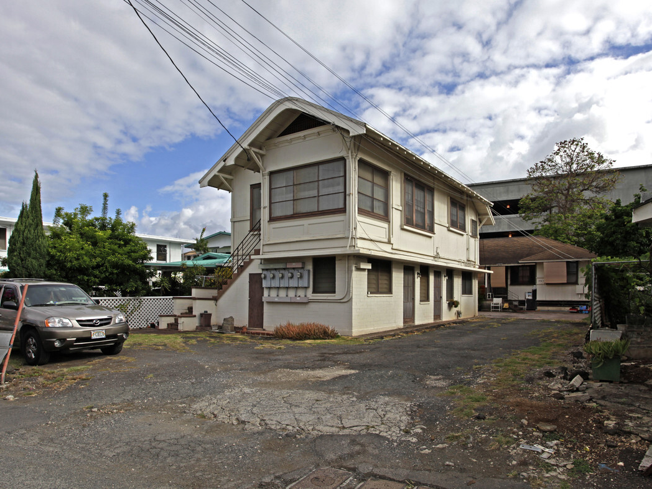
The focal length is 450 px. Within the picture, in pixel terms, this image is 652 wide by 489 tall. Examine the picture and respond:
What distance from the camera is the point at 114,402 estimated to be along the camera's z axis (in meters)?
6.29

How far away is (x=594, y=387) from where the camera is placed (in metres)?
6.56

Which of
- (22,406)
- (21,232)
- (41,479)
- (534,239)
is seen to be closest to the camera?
(41,479)

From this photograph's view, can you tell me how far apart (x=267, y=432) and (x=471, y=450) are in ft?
7.17

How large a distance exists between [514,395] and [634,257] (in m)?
8.74

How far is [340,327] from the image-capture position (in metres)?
13.8

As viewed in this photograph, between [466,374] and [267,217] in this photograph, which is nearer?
[466,374]

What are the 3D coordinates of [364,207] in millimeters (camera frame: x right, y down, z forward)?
(1203, -1167, 14166)

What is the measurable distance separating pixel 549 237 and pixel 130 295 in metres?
28.0

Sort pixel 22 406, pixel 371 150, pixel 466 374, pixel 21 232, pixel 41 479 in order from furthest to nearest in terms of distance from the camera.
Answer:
1. pixel 21 232
2. pixel 371 150
3. pixel 466 374
4. pixel 22 406
5. pixel 41 479

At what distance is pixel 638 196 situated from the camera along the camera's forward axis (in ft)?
46.0

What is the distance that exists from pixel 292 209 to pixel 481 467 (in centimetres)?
1182

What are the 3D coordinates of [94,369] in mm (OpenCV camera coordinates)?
(-4369, 2368, 8494)

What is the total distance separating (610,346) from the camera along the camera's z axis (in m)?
6.69

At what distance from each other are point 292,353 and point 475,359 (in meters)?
4.17

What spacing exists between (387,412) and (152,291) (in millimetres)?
18516

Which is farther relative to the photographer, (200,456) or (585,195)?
(585,195)

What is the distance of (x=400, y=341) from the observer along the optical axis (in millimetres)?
12941

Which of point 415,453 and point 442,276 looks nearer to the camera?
point 415,453

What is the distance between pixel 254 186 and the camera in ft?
58.5

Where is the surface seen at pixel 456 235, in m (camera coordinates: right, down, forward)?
(6.06, -0.42, 20.93)

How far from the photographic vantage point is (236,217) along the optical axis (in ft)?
59.9

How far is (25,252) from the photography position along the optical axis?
16889 mm
